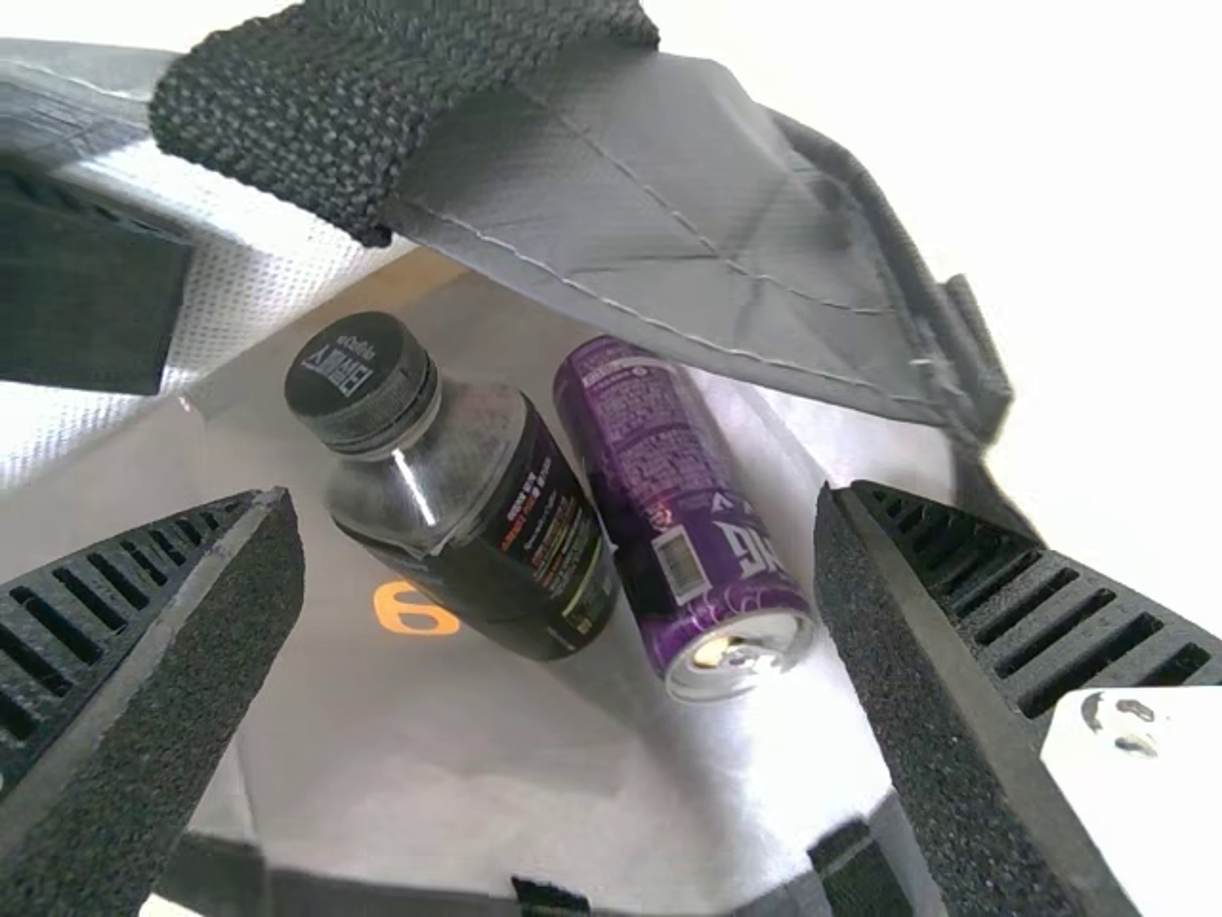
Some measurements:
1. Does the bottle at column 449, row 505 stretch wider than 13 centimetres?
no
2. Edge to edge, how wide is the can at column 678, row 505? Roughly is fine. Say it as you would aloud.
five centimetres
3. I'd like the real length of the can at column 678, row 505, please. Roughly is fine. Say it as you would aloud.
sixteen centimetres
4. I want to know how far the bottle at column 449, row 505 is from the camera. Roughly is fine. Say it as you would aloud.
twenty-three centimetres
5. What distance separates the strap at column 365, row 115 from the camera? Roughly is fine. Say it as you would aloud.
seven centimetres
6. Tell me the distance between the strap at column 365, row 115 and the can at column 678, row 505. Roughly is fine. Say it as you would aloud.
twenty-one centimetres
